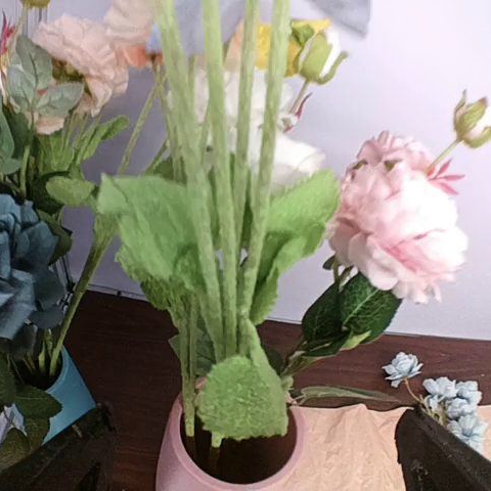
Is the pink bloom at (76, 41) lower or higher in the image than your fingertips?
Higher.

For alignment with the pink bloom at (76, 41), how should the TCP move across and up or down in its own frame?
Left 0.104 m and up 0.134 m.

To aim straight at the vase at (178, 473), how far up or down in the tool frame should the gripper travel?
Down 0.116 m.

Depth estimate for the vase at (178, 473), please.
About 0.185 m.

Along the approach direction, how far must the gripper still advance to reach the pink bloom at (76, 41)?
About 0.126 m.

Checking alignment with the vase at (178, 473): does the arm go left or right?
Left.

